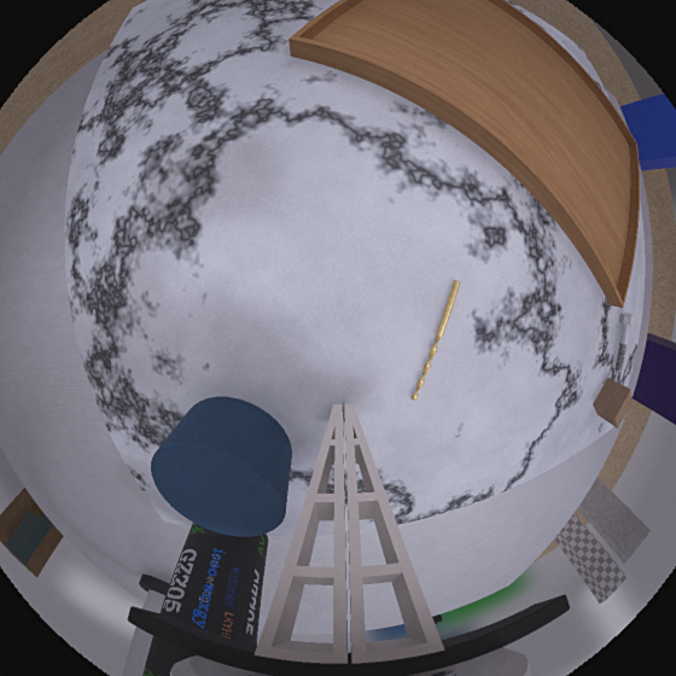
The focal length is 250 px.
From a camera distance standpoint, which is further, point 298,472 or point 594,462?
point 594,462

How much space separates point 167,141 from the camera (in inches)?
2.81

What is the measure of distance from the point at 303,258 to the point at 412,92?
90mm

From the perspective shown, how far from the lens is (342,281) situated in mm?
95

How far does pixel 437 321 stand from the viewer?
4.01 inches

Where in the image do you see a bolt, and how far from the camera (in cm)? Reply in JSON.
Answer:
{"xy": [623, 338], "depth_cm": 11.0}

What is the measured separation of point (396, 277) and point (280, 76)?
108 millimetres

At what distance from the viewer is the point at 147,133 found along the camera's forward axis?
68 millimetres

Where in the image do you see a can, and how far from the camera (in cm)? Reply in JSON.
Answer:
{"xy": [219, 578], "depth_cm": 7.6}

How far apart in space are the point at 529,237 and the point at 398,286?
0.077m

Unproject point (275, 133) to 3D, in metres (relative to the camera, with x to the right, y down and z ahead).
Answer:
(-0.025, -0.082, 0.077)

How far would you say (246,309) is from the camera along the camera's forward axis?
9.5cm

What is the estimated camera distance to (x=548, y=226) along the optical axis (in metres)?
0.093

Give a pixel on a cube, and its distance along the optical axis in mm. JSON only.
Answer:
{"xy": [611, 402], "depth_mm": 114}

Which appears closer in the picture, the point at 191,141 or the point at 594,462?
the point at 191,141

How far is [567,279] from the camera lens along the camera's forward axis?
101 mm

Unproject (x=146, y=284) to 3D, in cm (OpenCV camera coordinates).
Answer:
(-8.5, -2.4, 8.8)

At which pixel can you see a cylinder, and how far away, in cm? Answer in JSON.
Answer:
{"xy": [226, 467], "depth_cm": 7.2}

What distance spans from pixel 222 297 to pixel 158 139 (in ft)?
0.286

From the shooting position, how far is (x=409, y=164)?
84mm
